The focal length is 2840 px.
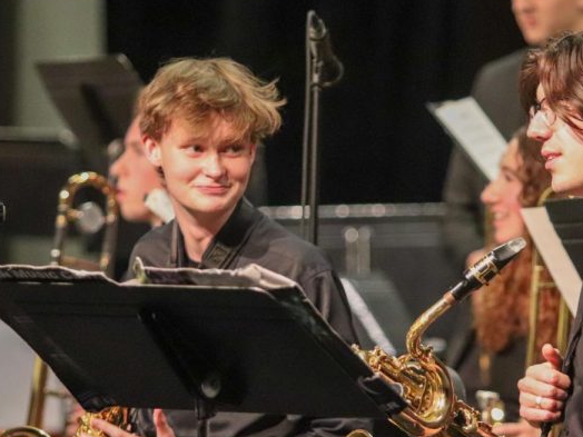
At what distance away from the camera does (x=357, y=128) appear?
13858 mm

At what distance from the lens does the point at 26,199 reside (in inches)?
547

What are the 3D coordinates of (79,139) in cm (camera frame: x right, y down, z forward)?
(-78, -29, 1047)

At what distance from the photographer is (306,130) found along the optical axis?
7.29 meters

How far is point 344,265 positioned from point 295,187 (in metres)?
0.84

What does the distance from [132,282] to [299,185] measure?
941cm

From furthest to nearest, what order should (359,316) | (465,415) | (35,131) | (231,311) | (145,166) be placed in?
(35,131), (145,166), (359,316), (465,415), (231,311)

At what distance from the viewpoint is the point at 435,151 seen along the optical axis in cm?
1377

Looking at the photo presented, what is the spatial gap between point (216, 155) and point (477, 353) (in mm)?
2392

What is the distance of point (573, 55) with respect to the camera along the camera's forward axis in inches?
200

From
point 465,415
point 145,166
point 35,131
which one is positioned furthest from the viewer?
point 35,131

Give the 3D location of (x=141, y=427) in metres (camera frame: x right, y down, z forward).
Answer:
(-0.32, 0.45, 6.17)

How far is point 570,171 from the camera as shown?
511cm

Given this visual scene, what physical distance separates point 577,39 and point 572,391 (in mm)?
650

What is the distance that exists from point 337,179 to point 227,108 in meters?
7.96

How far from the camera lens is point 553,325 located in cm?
751

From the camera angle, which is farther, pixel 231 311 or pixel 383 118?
pixel 383 118

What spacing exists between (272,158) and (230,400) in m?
9.08

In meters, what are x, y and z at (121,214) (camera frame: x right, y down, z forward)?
(-0.56, -0.01, 9.35)

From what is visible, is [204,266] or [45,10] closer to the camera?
[204,266]

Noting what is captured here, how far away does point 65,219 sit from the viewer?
8951 millimetres

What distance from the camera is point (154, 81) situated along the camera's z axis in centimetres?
628

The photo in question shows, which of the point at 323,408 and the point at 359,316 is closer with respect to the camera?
the point at 323,408
